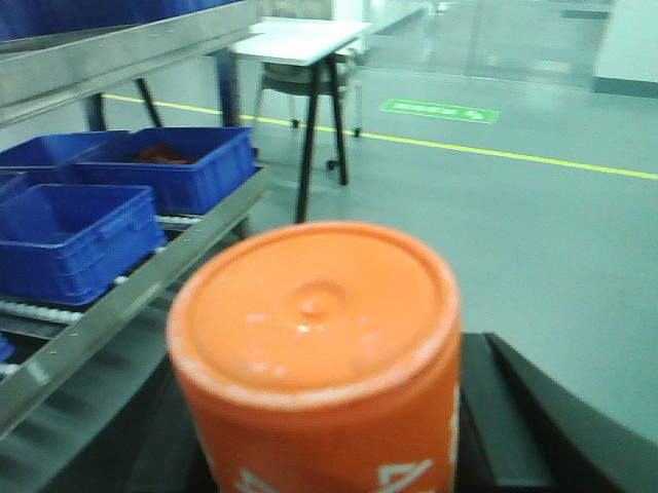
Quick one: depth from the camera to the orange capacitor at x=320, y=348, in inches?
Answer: About 3.0 inches.
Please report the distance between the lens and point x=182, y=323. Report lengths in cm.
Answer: About 8.4 centimetres.
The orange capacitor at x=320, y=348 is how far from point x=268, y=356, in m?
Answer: About 0.008 metres.
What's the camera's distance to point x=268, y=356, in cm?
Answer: About 7.6 centimetres.
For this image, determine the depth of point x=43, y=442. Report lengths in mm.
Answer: About 1287 millimetres.
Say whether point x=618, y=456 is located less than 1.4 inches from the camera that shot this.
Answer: No.
